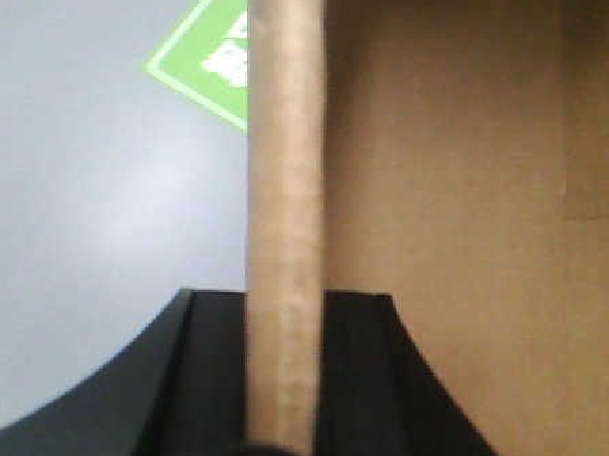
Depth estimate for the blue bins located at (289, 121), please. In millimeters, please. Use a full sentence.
I don't see any blue bins in this image.
How far is the spot at pixel (223, 322) to the spot at pixel (471, 61) (millimeters)? Use a full sentence.
The distance of the spot at pixel (223, 322) from the spot at pixel (471, 61) is about 237mm.
Point to the box, then give the depth in millimeters.
(460, 170), 306mm
Locate the can and estimate the distance from the camera (millimeters).
There isn't a can in this view.
